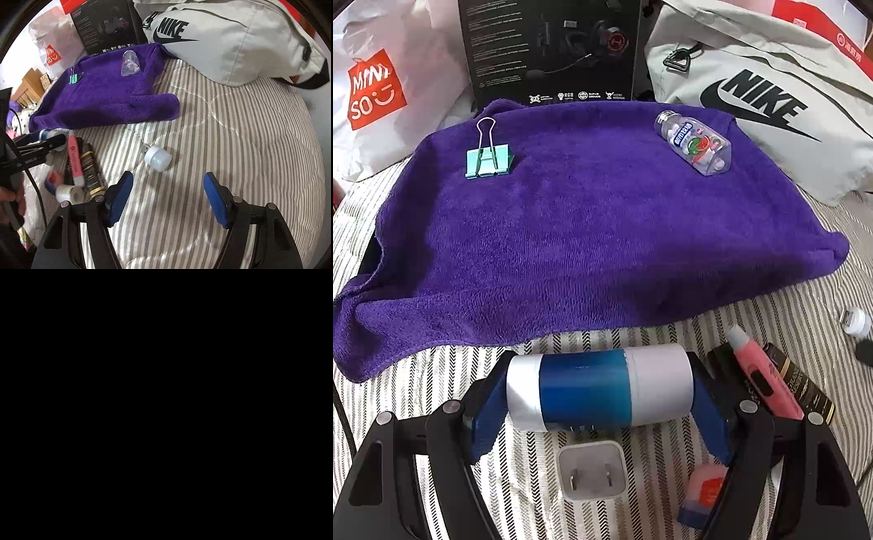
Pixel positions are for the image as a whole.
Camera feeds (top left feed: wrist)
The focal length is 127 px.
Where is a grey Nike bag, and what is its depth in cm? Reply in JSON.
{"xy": [238, 41], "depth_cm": 10.8}
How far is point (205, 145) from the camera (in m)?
0.149
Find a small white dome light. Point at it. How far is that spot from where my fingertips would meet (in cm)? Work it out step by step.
Where the fingertips would meet: pixel (169, 175), depth: about 12.9 cm
Small white dome light: pixel (158, 158), depth: about 12.7 cm
Forward = object depth - fingertip depth = 12.7 - 12.9 = -0.2 cm
Right of the fingertips: about -1.1 cm
Down from the fingertips: about -1.9 cm
Straight-line distance = sqrt(forward^2 + right^2 + down^2) = sqrt((-0.2)^2 + (-1.1)^2 + (-1.9)^2) = 2.2 cm
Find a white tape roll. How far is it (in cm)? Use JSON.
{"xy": [69, 193], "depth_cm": 10.5}
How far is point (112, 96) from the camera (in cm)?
20.1
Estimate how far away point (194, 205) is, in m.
0.119
